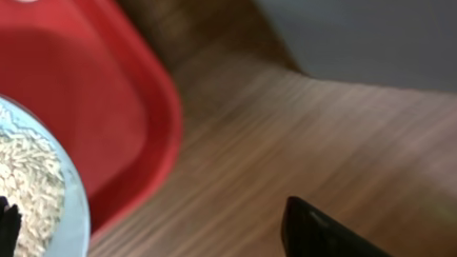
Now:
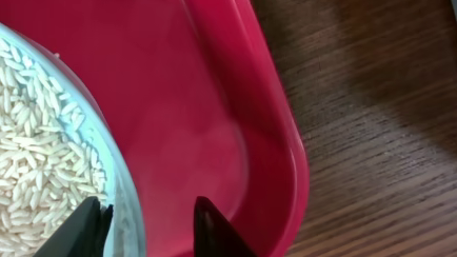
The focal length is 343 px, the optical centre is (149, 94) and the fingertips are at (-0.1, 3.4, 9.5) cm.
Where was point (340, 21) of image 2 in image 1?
out of view
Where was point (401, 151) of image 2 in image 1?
[239, 66]
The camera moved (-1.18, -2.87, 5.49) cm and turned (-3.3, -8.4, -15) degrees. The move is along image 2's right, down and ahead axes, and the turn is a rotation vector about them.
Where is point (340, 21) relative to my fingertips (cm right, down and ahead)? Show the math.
In image 1: out of view, so can't triangulate
Depth ~ 11.1 cm
Right of the camera = (x - centre x) * depth / focal length = (340 - 149) * 11.1 / 343 = 6.2 cm
Down from the camera = (y - centre y) * depth / focal length = (21 - 94) * 11.1 / 343 = -2.4 cm
From the fingertips = (right, down, depth) - fingertips = (6.2, -2.4, 11.1) - (-0.1, 3.4, 9.5) = (6.3, -5.8, 1.6) cm
Would the fingertips close on that exact spot? no
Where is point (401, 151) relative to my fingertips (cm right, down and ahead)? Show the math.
In image 1: (239, 66)
Lens distortion: small
Corrected for the turn = (239, 66) rotated by (3.3, 8.4, 15) degrees = (303, 77)
Parallax in x = 303 - 401 = -98 px
Pixels from centre = 303 - 149 = 154 px
Depth = (focal length * move right - pixels from centre * move ahead) / parallax = (343 * (-1.18) - 154 * 5.49) / (-98) = (-404.74 - 845.46) / (-98) = -1250.2 / (-98) = 12.8 cm
Right of the camera = (x - centre x) * depth / focal length = (401 - 149) * 12.8 / 343 = 9.4 cm
Down from the camera = (y - centre y) * depth / focal length = (151 - 94) * 12.8 / 343 = 2.1 cm
From the fingertips = (right, down, depth) - fingertips = (9.4, 2.1, 12.8) - (-0.1, 3.4, 9.5) = (9.5, -1.3, 3.3) cm
Would the fingertips close on that exact spot? no
